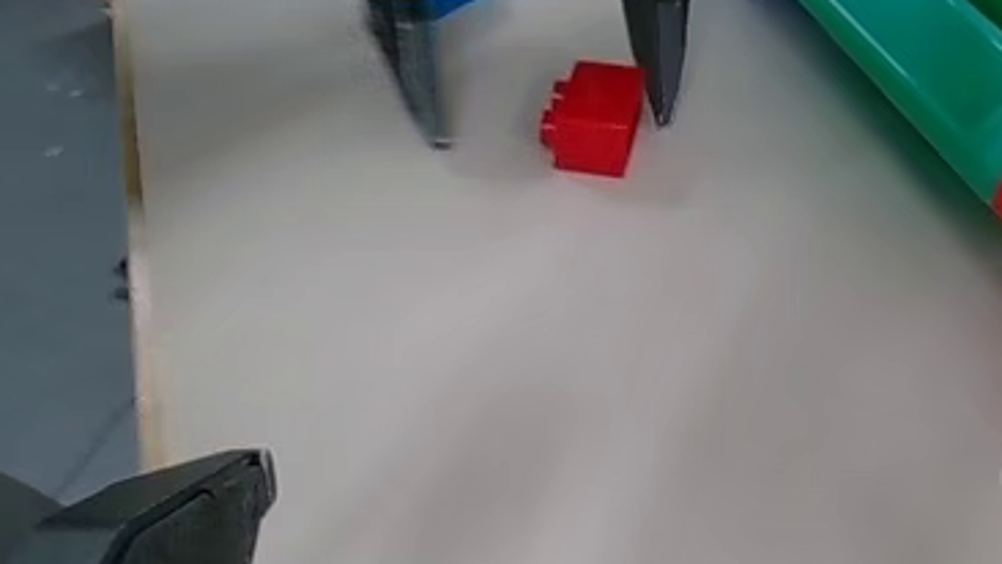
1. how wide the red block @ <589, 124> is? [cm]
The red block @ <589, 124>: about 2.4 cm.
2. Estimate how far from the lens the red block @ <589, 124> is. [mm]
The depth is 271 mm.
